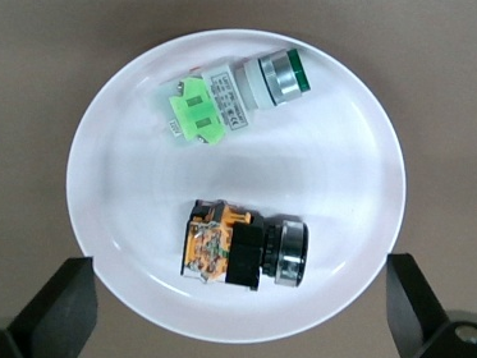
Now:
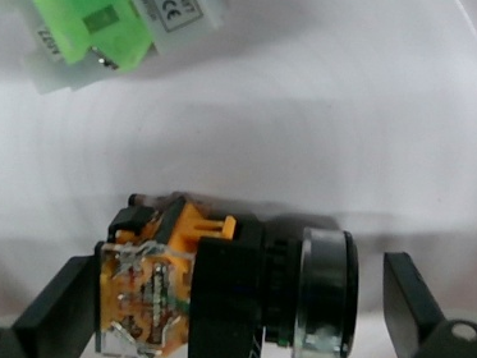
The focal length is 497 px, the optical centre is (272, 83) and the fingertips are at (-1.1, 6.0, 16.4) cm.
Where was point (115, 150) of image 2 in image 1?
[192, 176]
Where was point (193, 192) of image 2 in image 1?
[228, 199]
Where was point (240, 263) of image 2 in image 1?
[253, 235]
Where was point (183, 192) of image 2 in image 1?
[223, 199]
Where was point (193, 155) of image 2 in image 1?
[230, 181]
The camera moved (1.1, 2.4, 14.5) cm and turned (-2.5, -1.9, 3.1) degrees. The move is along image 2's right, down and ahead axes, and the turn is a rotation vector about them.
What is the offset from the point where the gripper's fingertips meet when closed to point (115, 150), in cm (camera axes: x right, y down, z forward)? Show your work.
Match in image 1: (192, 176)
Lens distortion: small
Corrected for the turn = (192, 176) rotated by (2.5, 1.9, -3.1) degrees = (214, 157)
Disparity in x = 214 - 115 = 99 px
Pixels from centre = 214 - 272 = -58 px
Depth = (focal length * move right - pixels from centre * move ahead) / disparity = (497 * 1.1 - (-58) * 14.5) / 99 = (546.7 - (-841)) / 99 = 1387.7 / 99 = 14.0 cm
Right of the camera = (x - centre x) * depth / focal length = (115 - 272) * 14.0 / 497 = -4.4 cm
Down from the camera = (y - centre y) * depth / focal length = (150 - 83) * 14.0 / 497 = 1.9 cm
From the fingertips = (right, down, depth) - fingertips = (-4.4, 1.9, 14.0) - (-1.1, 6.0, 16.4) = (-3.3, -4.1, -2.4) cm
Would the fingertips close on that exact spot? no
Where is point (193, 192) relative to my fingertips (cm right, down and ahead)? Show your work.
Match in image 1: (228, 199)
Lens distortion: small
Corrected for the turn = (228, 199) rotated by (2.5, 1.9, -3.1) degrees = (251, 178)
Disparity in x = 251 - 193 = 58 px
Pixels from centre = 251 - 272 = -21 px
Depth = (focal length * move right - pixels from centre * move ahead) / disparity = (497 * 1.1 - (-21) * 14.5) / 58 = (546.7 - (-304.5)) / 58 = 851.2 / 58 = 14.7 cm
Right of the camera = (x - centre x) * depth / focal length = (193 - 272) * 14.7 / 497 = -2.3 cm
Down from the camera = (y - centre y) * depth / focal length = (192 - 83) * 14.7 / 497 = 3.2 cm
From the fingertips = (right, down, depth) - fingertips = (-2.3, 3.2, 14.7) - (-1.1, 6.0, 16.4) = (-1.2, -2.8, -1.7) cm
Would the fingertips close on that exact spot? no
